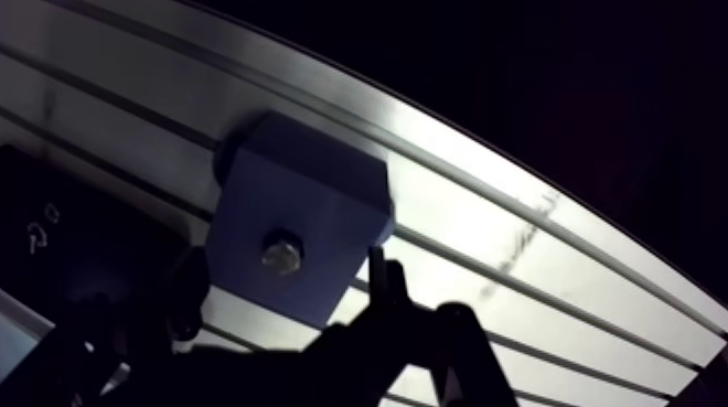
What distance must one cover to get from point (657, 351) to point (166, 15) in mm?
499

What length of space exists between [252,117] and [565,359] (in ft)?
1.041

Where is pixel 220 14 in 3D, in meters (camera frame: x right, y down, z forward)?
(-0.084, -0.111, 0.219)

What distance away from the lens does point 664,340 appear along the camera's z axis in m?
0.316

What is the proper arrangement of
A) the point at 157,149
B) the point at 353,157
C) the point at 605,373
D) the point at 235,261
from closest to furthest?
the point at 235,261 → the point at 353,157 → the point at 157,149 → the point at 605,373

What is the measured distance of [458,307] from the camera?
0.403ft

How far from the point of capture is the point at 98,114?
23.9 cm

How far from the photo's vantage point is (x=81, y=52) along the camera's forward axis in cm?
22.1

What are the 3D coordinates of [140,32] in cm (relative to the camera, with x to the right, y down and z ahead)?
(-13.8, -10.7, 22.0)

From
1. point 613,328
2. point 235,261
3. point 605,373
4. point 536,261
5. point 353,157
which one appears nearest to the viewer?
point 235,261

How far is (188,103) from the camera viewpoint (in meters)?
0.237

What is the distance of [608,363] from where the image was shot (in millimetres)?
327

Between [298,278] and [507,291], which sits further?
[507,291]

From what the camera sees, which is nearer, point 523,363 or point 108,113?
point 108,113

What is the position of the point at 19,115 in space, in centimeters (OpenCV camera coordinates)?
(-26.3, -7.0, 23.9)

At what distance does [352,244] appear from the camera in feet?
0.639

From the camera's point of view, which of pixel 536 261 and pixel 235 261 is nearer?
pixel 235 261

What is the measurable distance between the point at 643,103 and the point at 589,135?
6.94 inches

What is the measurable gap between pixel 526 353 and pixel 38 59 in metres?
0.447

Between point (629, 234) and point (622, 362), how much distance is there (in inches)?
5.85

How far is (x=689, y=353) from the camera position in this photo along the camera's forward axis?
32.8 cm

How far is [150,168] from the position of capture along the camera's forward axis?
256mm
